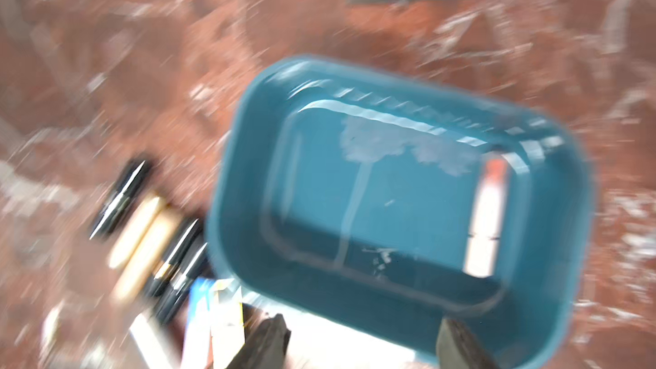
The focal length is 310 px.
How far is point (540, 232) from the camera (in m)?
0.237
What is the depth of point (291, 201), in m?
0.276
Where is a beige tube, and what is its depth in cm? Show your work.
Position in the image: (153, 203)
Endpoints: (109, 267), (158, 195)
Size in pixels = sqrt((158 - 109)^2 + (267 - 195)^2) = 87 px
Physical size ≈ 7.6 cm
Depth = focal length * physical size / size in pixels = 310 * 7.6 / 87 = 27.1 cm
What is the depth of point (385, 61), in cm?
27.6
